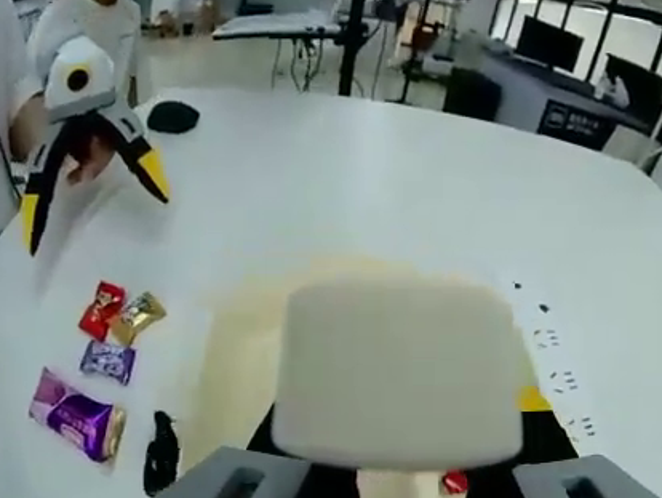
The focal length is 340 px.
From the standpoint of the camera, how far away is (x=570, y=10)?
3034mm

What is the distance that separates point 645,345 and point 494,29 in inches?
254.19

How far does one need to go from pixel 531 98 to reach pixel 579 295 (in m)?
2.090

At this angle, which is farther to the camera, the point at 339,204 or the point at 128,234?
the point at 339,204

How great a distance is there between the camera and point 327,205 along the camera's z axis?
1.141 feet

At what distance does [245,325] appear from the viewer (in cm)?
23.3

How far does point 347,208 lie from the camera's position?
347 mm

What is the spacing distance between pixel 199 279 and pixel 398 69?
4247mm

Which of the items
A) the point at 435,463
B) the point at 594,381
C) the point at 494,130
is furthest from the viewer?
the point at 494,130

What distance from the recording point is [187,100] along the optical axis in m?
0.572

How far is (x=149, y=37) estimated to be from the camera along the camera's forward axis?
4300mm

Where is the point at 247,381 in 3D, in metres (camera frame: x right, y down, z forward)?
(-0.055, 0.082, 0.196)

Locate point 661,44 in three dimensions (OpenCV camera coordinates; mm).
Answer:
(3236, -2105, 1679)

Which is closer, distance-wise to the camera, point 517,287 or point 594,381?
point 594,381

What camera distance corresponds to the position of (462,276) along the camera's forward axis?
0.283 metres

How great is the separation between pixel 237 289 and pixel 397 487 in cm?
17.8

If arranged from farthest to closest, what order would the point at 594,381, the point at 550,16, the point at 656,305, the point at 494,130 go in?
the point at 550,16 > the point at 494,130 > the point at 656,305 > the point at 594,381

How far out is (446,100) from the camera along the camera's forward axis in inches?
101.08

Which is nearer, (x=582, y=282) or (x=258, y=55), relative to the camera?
(x=582, y=282)

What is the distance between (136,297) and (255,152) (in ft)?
0.825

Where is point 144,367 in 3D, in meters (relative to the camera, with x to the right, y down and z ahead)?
(-0.131, 0.081, 0.197)

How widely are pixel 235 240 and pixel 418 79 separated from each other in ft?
13.096

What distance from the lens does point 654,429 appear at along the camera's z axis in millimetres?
147
